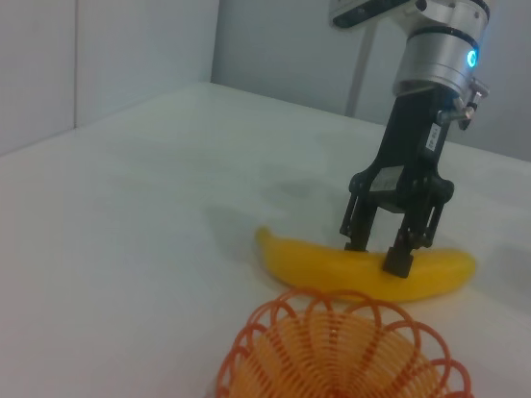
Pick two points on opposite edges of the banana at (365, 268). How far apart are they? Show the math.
Actual size ≈ 17.2 cm
Edge pixels: (263, 257), (468, 280)
Size in pixels = √((468 - 263)² + (280 - 257)²) = 206 px
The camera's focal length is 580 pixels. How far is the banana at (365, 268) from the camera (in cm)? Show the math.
Depth = focal length × actual size / size in pixels = 580 × 17.2 / 206 = 48.4 cm
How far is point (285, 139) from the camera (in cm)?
76.7
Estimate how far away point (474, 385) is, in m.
0.386
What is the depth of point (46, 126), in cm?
64.8
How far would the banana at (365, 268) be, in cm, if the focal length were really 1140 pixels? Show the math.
Depth = focal length × actual size / size in pixels = 1140 × 17.2 / 206 = 95.2 cm
